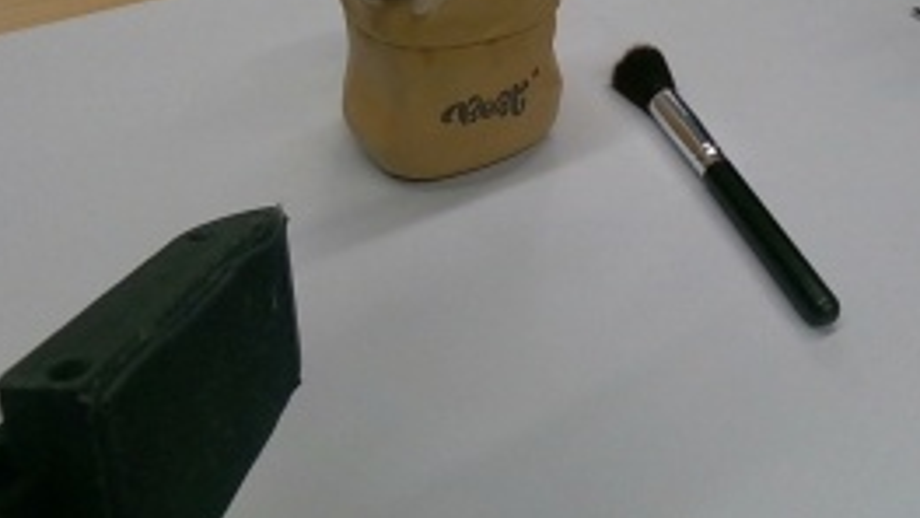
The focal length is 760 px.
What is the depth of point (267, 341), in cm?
8.9
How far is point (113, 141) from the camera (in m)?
0.303
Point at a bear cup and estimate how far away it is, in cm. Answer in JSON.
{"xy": [453, 40], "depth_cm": 25.0}
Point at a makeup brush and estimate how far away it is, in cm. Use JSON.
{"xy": [725, 187], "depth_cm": 27.9}
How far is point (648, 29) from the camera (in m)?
0.374
